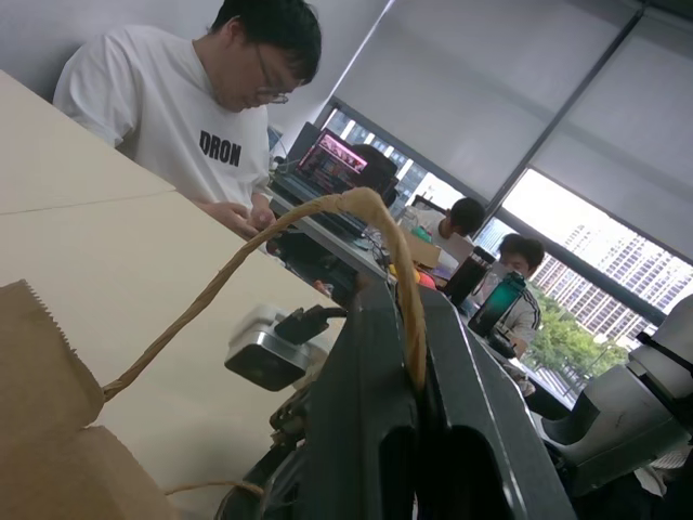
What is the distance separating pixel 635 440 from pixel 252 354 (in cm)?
28.3

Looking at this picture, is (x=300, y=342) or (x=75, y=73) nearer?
(x=300, y=342)

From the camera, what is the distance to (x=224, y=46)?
3.114 feet

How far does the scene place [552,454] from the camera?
1.054ft

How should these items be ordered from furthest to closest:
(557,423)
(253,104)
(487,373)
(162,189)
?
(253,104) > (162,189) > (557,423) > (487,373)

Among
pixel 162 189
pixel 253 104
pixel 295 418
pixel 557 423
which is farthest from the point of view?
pixel 253 104

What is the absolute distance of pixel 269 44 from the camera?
2.999ft

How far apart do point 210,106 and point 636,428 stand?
3.314ft

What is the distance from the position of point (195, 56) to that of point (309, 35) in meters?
0.274

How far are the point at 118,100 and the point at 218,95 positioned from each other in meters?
0.217

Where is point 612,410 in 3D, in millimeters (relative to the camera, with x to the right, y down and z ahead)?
(203, 111, 316)

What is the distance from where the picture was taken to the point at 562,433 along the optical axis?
1.095 feet

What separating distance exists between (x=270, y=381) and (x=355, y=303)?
0.187 m

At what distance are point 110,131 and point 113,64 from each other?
0.164 meters

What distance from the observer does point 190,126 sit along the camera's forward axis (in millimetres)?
991

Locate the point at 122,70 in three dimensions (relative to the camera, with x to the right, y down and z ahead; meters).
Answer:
(-0.473, -0.415, 0.915)

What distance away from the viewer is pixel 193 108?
3.249 feet

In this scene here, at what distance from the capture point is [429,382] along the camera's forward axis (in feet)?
0.207

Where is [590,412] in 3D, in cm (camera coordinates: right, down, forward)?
(19.3, 11.6, 32.7)

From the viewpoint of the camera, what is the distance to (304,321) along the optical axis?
24.3 cm

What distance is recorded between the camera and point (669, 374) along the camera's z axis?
12.07 inches

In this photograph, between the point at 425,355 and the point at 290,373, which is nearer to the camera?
the point at 425,355

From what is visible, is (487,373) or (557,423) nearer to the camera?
(487,373)
